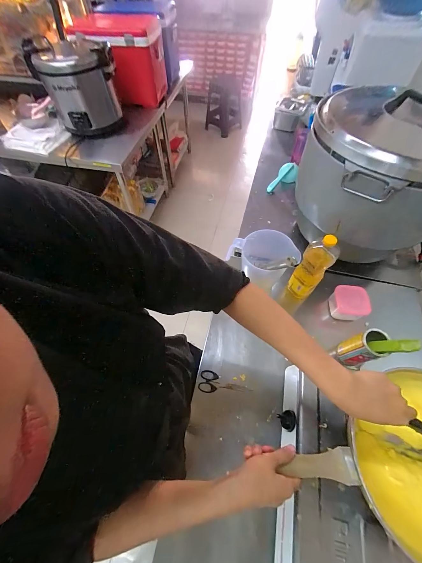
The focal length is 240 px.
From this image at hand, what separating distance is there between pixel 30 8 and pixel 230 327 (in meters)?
1.994

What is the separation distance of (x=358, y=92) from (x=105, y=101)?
1.289 m

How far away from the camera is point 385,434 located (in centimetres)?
48.6

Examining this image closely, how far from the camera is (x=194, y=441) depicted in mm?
583

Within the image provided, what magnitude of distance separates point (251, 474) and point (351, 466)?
196 mm

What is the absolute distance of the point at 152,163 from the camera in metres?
2.213

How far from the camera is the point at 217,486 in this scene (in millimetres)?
330

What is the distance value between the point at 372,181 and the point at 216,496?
68.2 centimetres

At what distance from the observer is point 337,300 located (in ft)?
2.450

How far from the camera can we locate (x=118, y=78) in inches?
56.40

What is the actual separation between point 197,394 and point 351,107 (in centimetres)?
108.0

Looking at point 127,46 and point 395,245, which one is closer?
point 395,245

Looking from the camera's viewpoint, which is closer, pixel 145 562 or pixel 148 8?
pixel 145 562

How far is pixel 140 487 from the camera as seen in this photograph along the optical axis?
338 millimetres

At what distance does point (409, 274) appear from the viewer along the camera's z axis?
3.037 feet

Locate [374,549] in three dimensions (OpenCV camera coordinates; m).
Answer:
(0.286, 0.469, 0.416)

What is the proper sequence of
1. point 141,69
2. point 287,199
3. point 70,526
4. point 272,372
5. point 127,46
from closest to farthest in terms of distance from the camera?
point 70,526
point 272,372
point 287,199
point 127,46
point 141,69

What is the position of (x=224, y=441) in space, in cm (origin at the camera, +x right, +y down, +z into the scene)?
(3.5, 39.9, 59.5)

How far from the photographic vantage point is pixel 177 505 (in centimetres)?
32.3

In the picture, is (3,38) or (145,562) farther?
(3,38)

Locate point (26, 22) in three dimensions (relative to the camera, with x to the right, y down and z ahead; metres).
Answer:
(-1.050, -1.471, 1.352)

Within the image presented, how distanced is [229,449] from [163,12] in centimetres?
228.6

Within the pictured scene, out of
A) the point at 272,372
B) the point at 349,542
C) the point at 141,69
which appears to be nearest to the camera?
the point at 349,542
